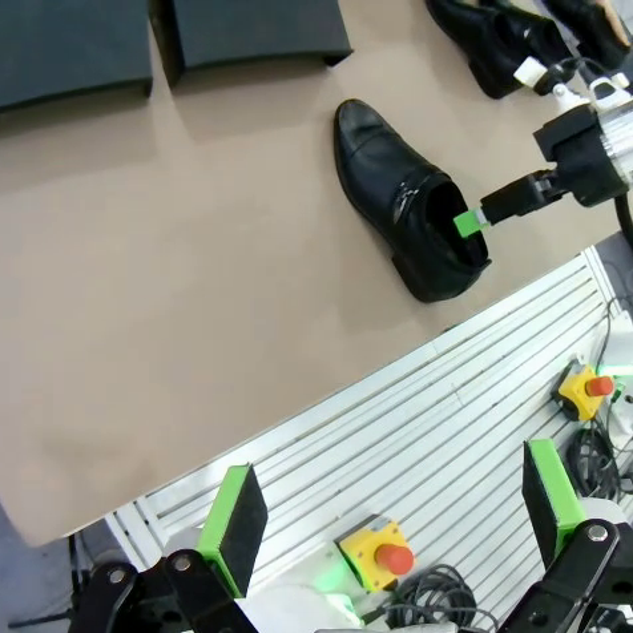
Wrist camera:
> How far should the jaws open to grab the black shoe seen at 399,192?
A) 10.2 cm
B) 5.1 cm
A
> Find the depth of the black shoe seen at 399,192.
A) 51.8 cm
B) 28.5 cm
A
